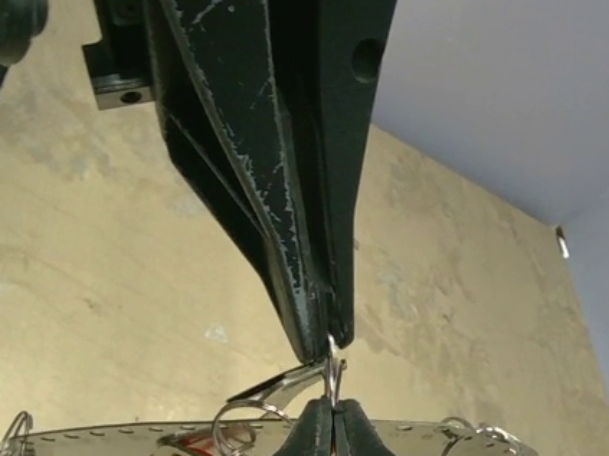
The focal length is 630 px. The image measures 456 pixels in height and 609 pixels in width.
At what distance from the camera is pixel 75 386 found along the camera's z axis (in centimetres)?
36.7

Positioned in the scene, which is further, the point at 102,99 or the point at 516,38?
the point at 516,38

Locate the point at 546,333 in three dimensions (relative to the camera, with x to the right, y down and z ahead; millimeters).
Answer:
(287, 124, 718)

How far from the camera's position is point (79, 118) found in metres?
0.49

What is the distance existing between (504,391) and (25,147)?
18.75 inches

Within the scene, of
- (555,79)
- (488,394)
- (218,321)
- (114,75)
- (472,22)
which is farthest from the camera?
(555,79)

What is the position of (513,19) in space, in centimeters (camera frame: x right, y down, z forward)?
(22.5, -22.4, 67.7)

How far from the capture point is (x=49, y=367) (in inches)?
14.35

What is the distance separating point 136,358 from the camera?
399 mm

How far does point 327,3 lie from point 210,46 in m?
0.03

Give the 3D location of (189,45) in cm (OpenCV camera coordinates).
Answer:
(-2.2, -3.5, 12.5)

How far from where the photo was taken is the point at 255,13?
125mm

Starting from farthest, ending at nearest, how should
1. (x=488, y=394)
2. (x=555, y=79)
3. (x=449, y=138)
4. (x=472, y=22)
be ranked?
(x=449, y=138), (x=555, y=79), (x=472, y=22), (x=488, y=394)

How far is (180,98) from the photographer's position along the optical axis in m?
0.17

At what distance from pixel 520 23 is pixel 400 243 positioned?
0.906 ft

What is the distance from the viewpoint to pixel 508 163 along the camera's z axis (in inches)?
32.76

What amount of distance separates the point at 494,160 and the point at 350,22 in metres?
0.74

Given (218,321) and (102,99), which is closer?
(102,99)

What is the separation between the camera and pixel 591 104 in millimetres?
762

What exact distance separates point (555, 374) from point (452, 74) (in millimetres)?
363

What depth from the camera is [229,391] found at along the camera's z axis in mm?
423

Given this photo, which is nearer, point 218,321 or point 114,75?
point 114,75

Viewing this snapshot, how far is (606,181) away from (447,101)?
291mm
